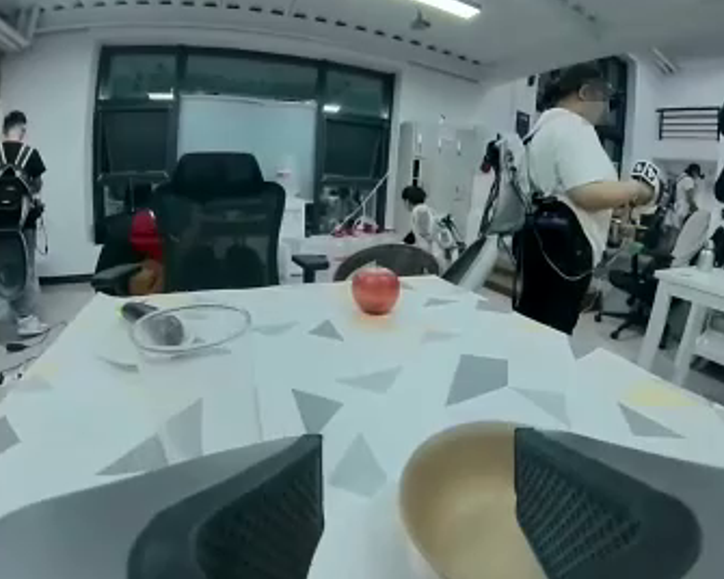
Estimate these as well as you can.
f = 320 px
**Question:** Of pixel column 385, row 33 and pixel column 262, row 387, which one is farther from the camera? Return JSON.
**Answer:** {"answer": "pixel column 385, row 33"}

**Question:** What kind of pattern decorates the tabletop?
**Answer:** Scattered geometric shapes, mostly grey

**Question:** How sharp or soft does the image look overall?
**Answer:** The image looks somewhat soft and low in detail.

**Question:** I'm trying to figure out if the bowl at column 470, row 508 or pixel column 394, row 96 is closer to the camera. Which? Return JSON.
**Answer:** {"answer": "bowl at column 470, row 508"}

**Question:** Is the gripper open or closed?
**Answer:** The gripper is open, with a wide gap between its two jaws.

